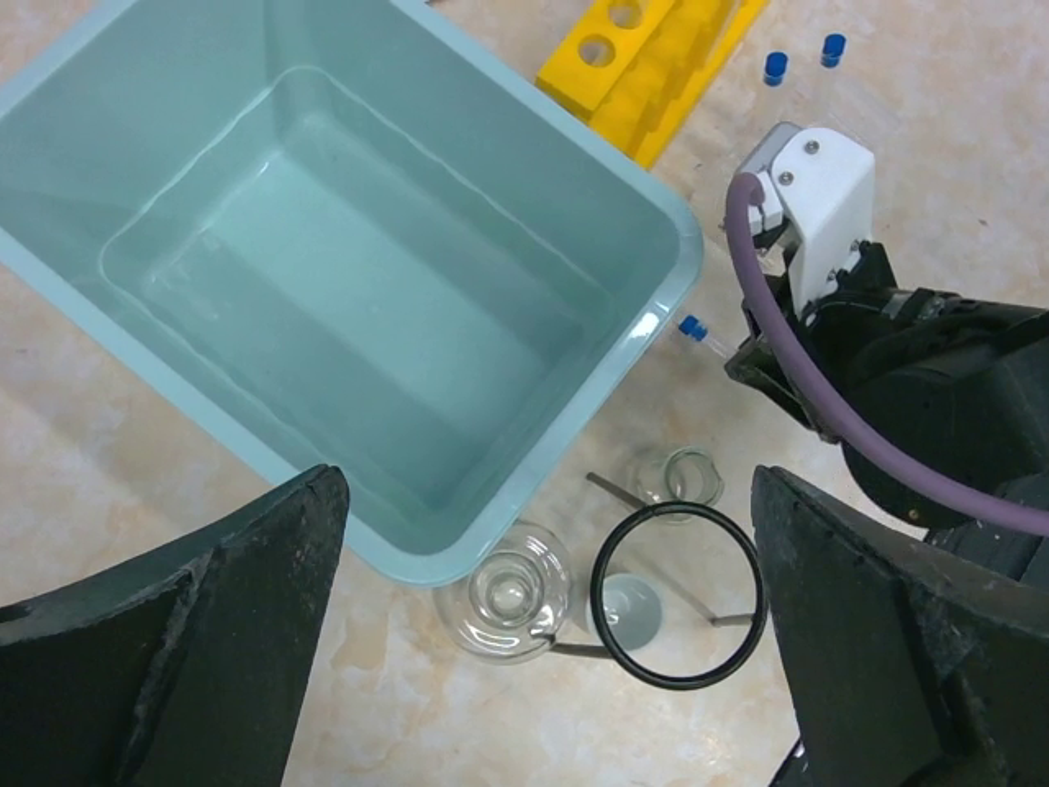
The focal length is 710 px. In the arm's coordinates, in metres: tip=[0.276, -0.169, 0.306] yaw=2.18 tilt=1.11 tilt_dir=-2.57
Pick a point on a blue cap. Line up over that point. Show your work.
Blue cap: pixel (777, 61)
Spot straight below the gripper: (519, 535)
Offset right in the image: about 0.152 m
Offset up in the image: about 0.278 m
Image right, in the arm's axes = (cos(yaw), sin(yaw)) = (cos(2.18), sin(2.18)) = (-0.572, 0.820)
Image up, in the arm's axes = (-sin(yaw), cos(yaw)) = (-0.820, -0.572)
Move = offset right * image right + offset up * image up = 0.152 * (-0.572, 0.820) + 0.278 * (-0.820, -0.572) = (-0.315, -0.034) m
Goal = tip + move = (0.276, -0.169) + (-0.315, -0.034) = (-0.039, -0.203) m
Length of the move = sqrt((-0.315)^2 + (-0.034)^2) = 0.317 m
Lined up already (within 0.02 m)? 0.317 >= 0.02, so no
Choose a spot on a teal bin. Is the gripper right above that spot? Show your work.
Teal bin: pixel (305, 205)
Spot straight below the gripper: (519, 535)
Offset right in the image: about -0.140 m
Offset up in the image: about 0.209 m
Image right, in the arm's axes = (cos(yaw), sin(yaw)) = (cos(2.18), sin(2.18)) = (-0.572, 0.820)
Image up, in the arm's axes = (-sin(yaw), cos(yaw)) = (-0.820, -0.572)
Move = offset right * image right + offset up * image up = -0.140 * (-0.572, 0.820) + 0.209 * (-0.820, -0.572) = (-0.091, -0.234) m
Goal = tip + move = (0.276, -0.169) + (-0.091, -0.234) = (0.185, -0.403) m
Length of the move = sqrt((-0.091)^2 + (-0.234)^2) = 0.251 m
Lined up (within 0.02 m)? 0.251 >= 0.02, so no
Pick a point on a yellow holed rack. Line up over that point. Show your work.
Yellow holed rack: pixel (658, 72)
Spot straight below the gripper: (519, 535)
Offset right in the image: about 0.090 m
Offset up in the image: about 0.304 m
Image right, in the arm's axes = (cos(yaw), sin(yaw)) = (cos(2.18), sin(2.18)) = (-0.572, 0.820)
Image up, in the arm's axes = (-sin(yaw), cos(yaw)) = (-0.820, -0.572)
Move = offset right * image right + offset up * image up = 0.090 * (-0.572, 0.820) + 0.304 * (-0.820, -0.572) = (-0.301, -0.100) m
Goal = tip + move = (0.276, -0.169) + (-0.301, -0.100) = (-0.025, -0.269) m
Length of the move = sqrt((-0.301)^2 + (-0.100)^2) = 0.317 m
Lined up already (within 0.02 m)? 0.317 >= 0.02, so no
